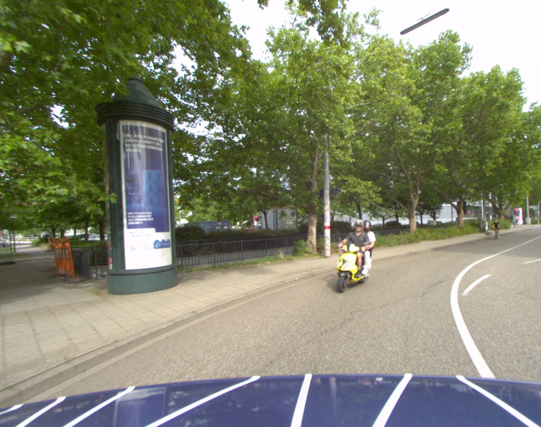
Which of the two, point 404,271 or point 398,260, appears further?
point 398,260

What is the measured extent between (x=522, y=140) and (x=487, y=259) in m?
22.3

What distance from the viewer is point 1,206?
67.2 ft

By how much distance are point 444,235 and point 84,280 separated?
984 inches

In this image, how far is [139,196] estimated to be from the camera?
7245 mm

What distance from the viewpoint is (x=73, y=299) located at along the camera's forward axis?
7.78 metres

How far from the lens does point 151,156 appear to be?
7.43m

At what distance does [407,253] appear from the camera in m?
14.7

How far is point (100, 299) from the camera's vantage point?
7655mm

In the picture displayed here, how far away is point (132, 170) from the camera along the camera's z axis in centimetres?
723

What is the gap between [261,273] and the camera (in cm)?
1009

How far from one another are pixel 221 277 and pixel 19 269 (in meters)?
12.4

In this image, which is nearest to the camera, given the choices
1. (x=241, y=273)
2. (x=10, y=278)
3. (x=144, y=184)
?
(x=144, y=184)

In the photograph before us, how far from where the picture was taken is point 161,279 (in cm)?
735

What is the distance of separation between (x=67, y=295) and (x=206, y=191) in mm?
10084

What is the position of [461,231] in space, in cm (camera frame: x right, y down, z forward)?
(1913, 176, 2697)

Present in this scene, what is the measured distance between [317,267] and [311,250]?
3.34m

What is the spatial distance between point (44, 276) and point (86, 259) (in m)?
4.76

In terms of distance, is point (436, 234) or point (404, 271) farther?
point (436, 234)

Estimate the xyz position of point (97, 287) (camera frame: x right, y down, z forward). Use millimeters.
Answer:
(-5050, 2224, 9551)

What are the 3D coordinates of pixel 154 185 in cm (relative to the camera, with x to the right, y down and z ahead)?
(-264, -65, 744)

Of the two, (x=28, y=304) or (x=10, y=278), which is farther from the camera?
(x=10, y=278)

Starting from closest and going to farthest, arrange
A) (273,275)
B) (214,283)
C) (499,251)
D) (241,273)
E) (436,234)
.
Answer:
(214,283) < (273,275) < (241,273) < (499,251) < (436,234)
